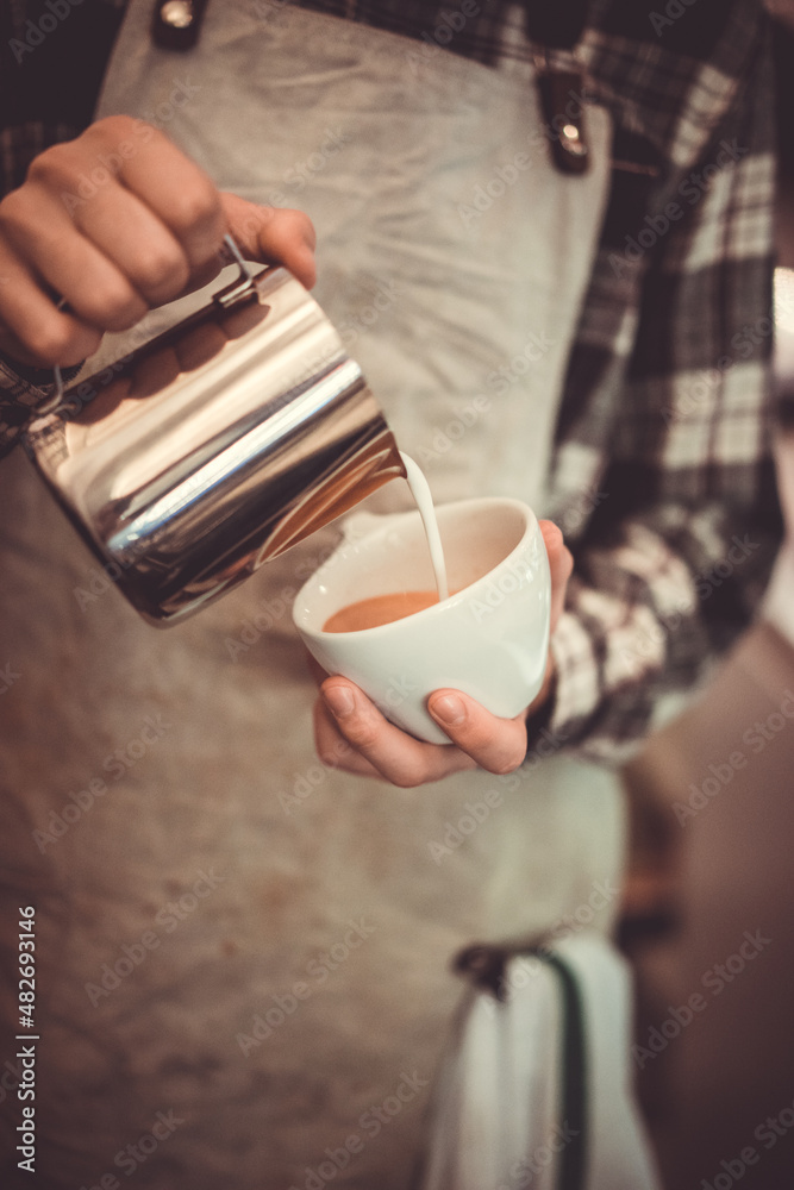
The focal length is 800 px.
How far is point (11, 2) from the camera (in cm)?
33.8
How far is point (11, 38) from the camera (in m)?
0.337
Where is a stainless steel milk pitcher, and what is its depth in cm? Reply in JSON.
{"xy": [214, 445], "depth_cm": 25.5}
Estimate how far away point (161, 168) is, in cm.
24.6
